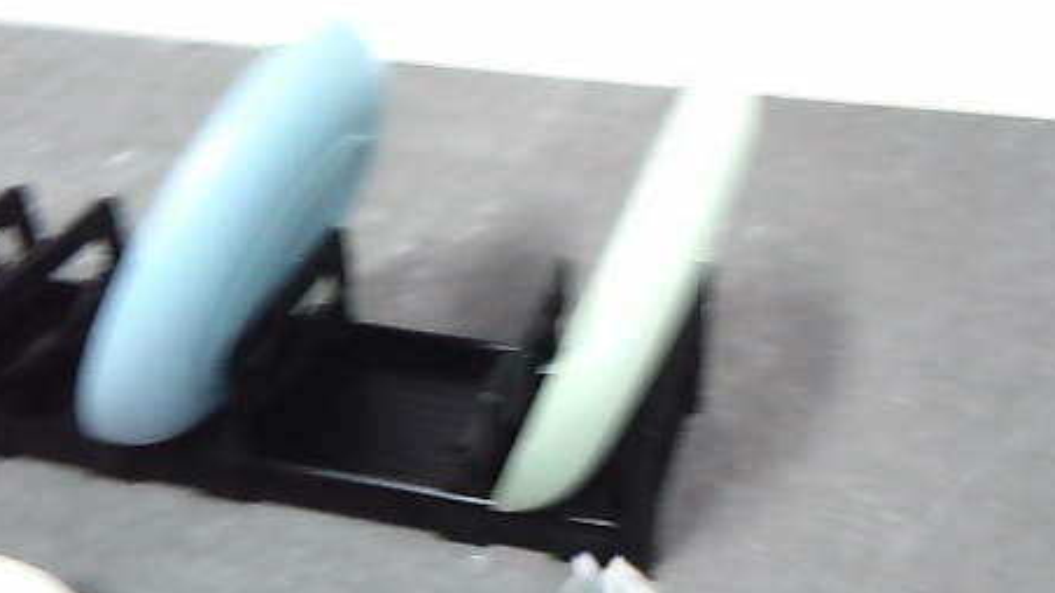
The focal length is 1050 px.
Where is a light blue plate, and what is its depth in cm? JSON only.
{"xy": [269, 171], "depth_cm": 36.3}
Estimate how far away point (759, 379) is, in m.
0.523
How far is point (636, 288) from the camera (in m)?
0.318
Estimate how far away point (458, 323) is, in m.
0.567
